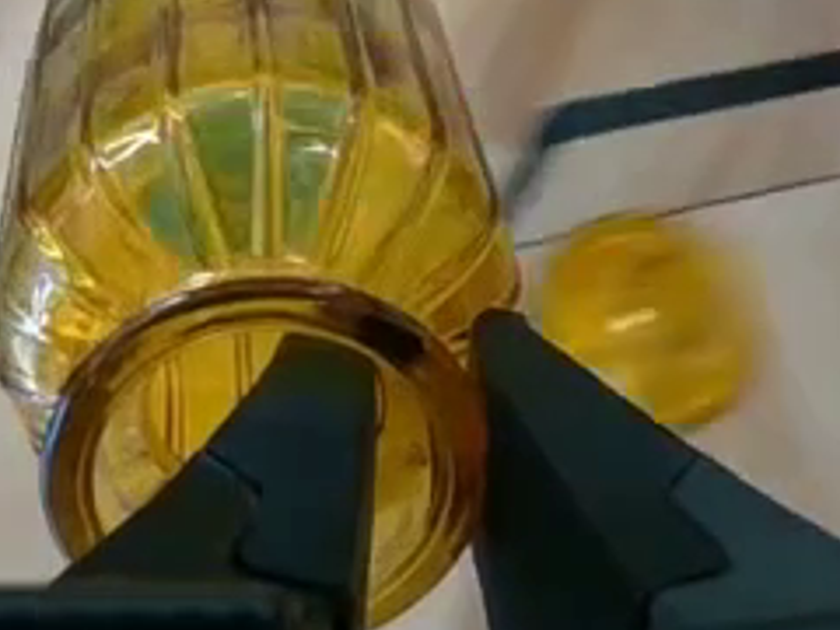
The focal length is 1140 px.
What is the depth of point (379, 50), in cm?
11.5
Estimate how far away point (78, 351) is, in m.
0.103
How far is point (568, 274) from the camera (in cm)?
35.3
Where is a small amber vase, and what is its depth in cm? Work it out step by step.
Position in the image: (253, 197)
Edge pixels: (7, 202), (514, 289)
Size in pixels = sqrt((514 - 7)^2 + (289 - 202)^2) = 514 px
Real size: about 4.9 cm
Depth = focal length * real size / size in pixels = 1140 * 4.9 / 514 = 10.9 cm
